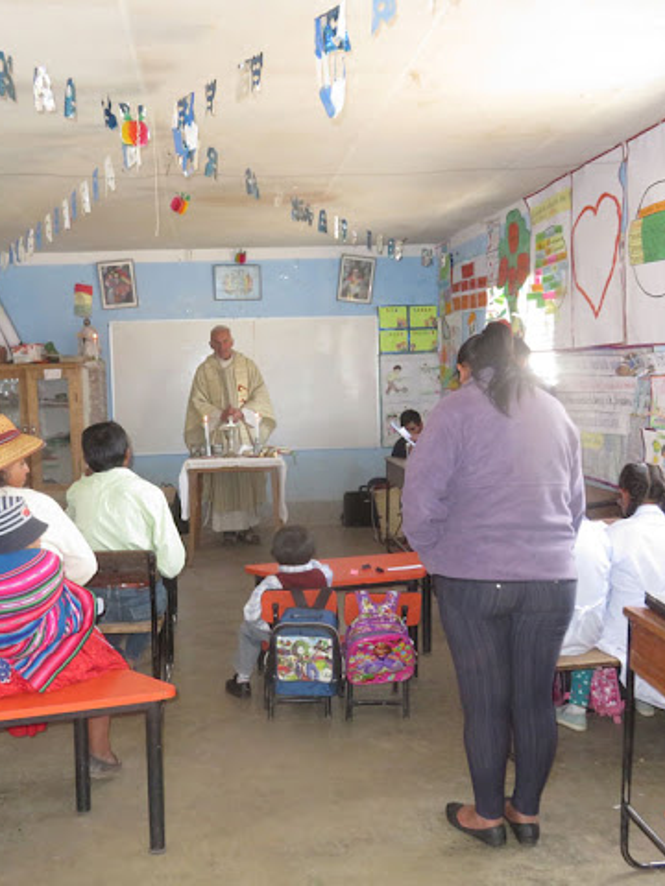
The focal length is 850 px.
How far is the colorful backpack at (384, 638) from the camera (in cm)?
336.9
